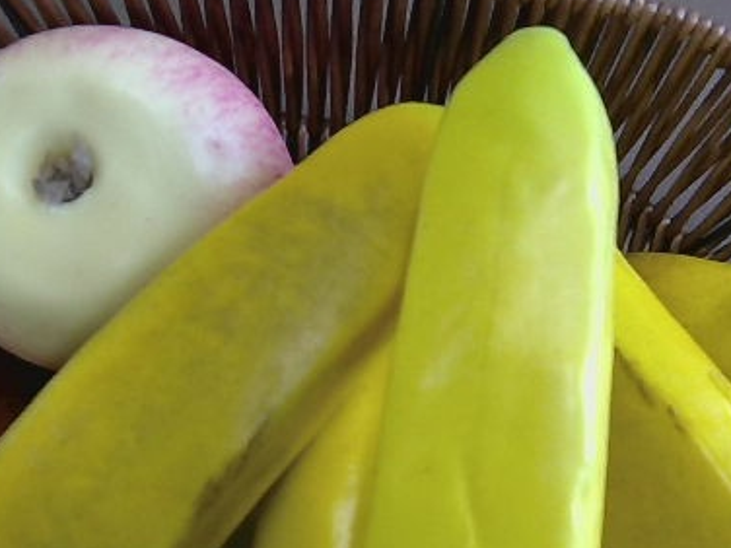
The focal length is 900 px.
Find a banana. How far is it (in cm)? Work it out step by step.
Location: (82, 527)
Edges: (62, 368), (243, 515)
Size in pixels = √((243 - 62)² + (515 - 368)²) = 233 px
True size ≈ 4.1 cm
Distance from the camera = focal length × true size / size in pixels = 900 × 4.1 / 233 = 15.8 cm
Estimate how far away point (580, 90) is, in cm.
14.8
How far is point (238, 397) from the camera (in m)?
0.150
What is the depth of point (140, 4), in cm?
22.2
